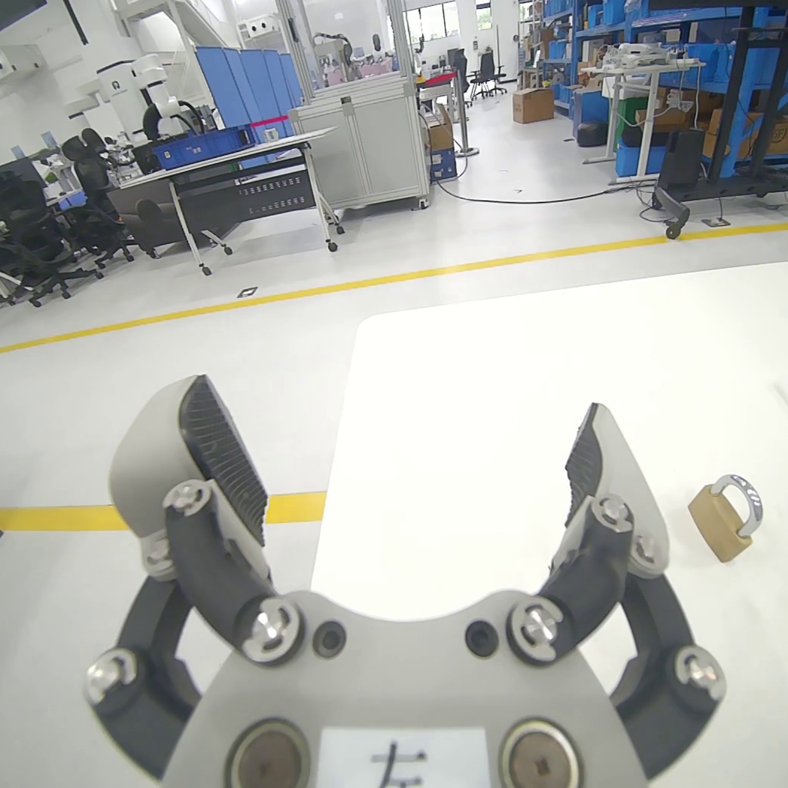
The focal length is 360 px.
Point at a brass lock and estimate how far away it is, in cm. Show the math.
Pixel: (718, 521)
Endpoints: (711, 486), (750, 544)
Size in the image = √((750 − 711)² + (544 − 486)²) = 70 px
Real size ≈ 4.3 cm
Depth = focal length × real size / size in the image = 360 × 4.3 / 70 = 22.1 cm
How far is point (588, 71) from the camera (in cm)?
262.8
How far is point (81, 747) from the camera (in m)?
0.762
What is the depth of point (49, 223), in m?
3.031
